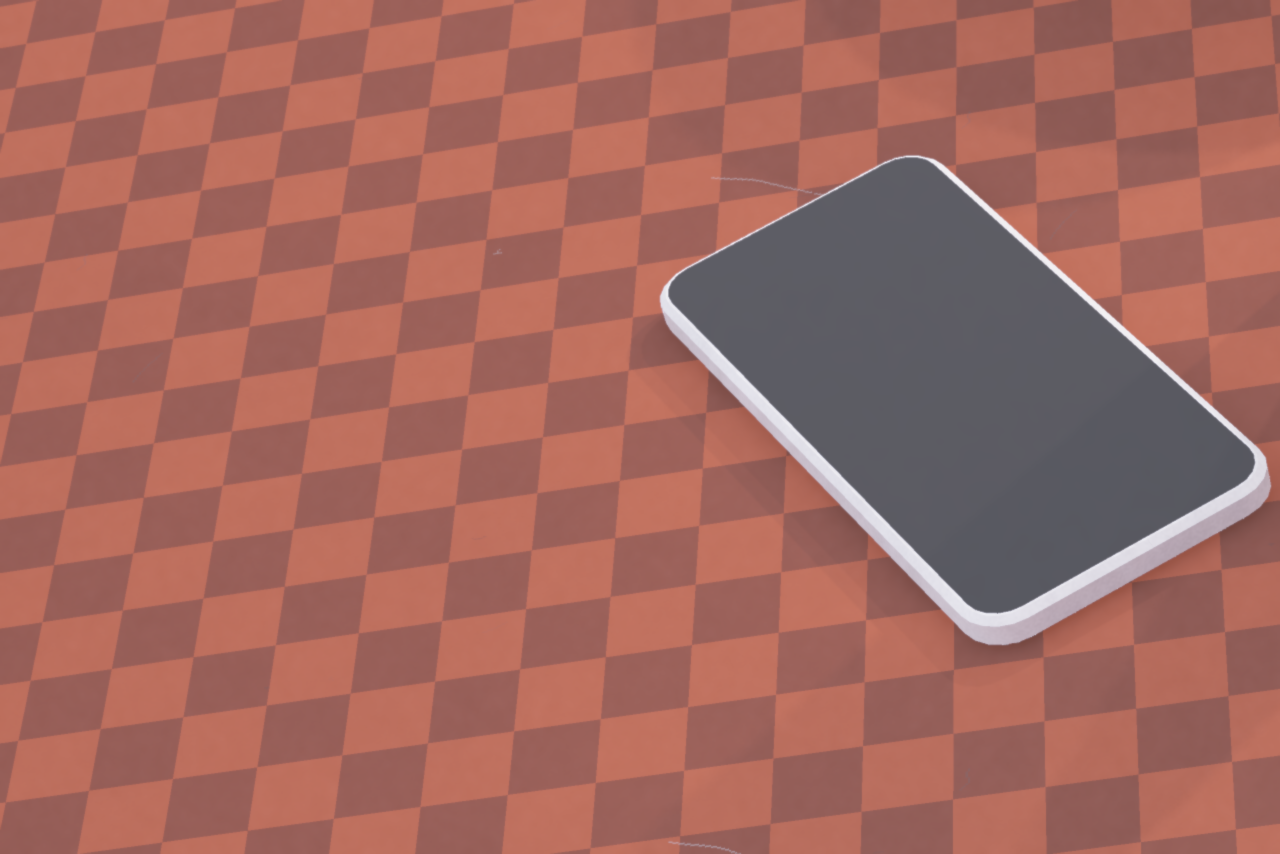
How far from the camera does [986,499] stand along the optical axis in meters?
1.011

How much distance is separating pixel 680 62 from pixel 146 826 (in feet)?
0.818

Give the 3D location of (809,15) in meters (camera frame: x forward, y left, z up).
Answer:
(1.165, -0.039, 0.095)

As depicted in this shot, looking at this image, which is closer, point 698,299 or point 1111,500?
point 1111,500

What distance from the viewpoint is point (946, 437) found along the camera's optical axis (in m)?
1.028

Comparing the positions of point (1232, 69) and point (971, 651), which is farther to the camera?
point (1232, 69)

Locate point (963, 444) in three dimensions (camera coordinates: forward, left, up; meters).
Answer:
(1.025, -0.066, -0.004)

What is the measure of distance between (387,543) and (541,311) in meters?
0.075

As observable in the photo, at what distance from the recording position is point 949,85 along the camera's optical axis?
1.132m

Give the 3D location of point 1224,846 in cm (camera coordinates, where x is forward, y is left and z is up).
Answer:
(93.5, -10.8, -7.8)

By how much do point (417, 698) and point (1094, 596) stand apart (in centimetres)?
13.9

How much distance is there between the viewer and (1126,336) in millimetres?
1039

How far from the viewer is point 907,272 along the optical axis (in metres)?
1.071

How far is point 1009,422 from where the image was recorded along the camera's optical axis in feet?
3.369

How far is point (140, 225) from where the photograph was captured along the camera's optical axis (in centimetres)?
116.6

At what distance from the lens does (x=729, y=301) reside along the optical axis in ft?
3.539

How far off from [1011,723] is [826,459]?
8.5 centimetres

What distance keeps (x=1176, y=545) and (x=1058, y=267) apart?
100 mm

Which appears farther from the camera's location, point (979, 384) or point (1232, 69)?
point (1232, 69)

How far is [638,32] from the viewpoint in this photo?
117.6cm
